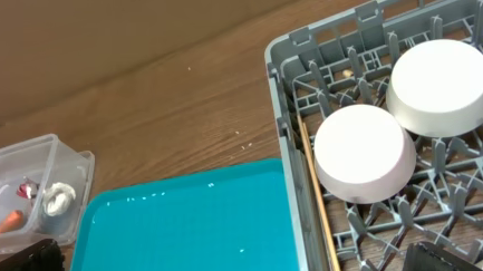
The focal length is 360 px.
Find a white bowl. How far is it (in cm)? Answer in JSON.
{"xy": [442, 95], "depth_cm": 38.9}
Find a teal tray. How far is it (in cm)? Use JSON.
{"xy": [184, 264], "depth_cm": 53.2}
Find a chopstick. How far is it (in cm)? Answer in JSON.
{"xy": [300, 123], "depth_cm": 53.4}
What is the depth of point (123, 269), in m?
0.578
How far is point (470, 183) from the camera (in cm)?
40.0
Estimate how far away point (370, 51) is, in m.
0.540
